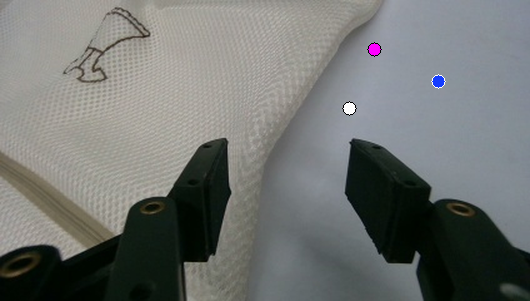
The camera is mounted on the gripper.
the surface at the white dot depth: 16.8cm.
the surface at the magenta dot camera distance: 19.2cm.
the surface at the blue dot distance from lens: 16.8cm.
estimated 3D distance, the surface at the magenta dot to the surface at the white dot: 5.7cm.
